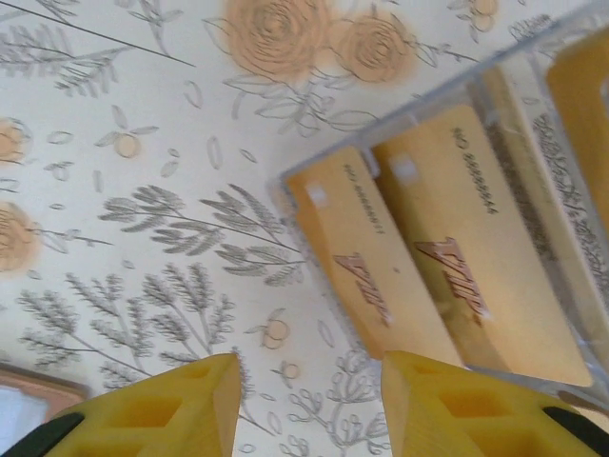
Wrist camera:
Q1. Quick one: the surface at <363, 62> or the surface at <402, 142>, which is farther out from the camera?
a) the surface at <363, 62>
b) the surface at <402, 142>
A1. a

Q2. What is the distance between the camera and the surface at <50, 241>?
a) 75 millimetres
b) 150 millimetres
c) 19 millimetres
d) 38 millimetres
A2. b

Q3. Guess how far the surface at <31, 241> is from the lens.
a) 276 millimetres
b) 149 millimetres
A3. b

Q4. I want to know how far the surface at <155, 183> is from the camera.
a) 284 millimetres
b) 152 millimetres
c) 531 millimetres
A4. b

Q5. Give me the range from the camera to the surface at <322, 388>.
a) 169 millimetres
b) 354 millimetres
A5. a

